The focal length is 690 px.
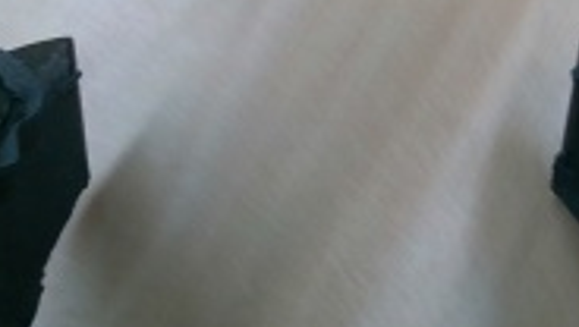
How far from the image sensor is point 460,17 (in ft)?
0.374

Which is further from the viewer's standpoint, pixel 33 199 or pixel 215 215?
pixel 215 215

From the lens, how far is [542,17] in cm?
11.4

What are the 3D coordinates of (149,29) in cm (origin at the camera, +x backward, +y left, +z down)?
(-11.4, 2.4, -2.3)

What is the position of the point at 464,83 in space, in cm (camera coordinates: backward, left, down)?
(-11.1, -2.8, -1.3)

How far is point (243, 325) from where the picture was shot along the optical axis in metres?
0.100

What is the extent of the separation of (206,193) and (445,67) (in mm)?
44

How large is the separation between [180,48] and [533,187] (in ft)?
0.198

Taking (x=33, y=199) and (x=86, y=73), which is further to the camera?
(x=86, y=73)

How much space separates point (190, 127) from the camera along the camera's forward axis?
0.357 feet

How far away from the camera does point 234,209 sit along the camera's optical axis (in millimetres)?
105

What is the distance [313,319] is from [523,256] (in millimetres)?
32

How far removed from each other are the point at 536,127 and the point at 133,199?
6.4cm

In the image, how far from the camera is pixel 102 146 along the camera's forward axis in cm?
10.8

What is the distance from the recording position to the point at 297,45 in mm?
113

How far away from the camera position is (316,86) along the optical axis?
0.363 feet

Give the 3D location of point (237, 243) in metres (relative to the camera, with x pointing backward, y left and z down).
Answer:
(-0.104, 0.008, 0.012)

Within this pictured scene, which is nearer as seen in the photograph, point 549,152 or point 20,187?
point 20,187

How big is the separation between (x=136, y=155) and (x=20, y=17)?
0.033 meters

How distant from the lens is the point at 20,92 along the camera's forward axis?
7.8 cm

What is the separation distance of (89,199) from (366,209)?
0.139 feet
